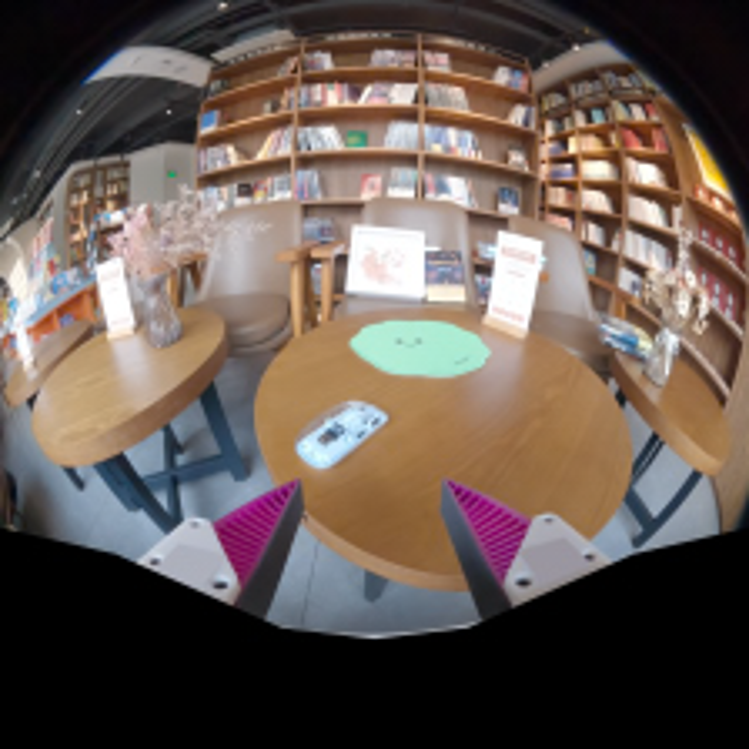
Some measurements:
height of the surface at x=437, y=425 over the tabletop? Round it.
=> approximately 0.00 m
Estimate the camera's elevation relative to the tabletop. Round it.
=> approximately 0.24 m
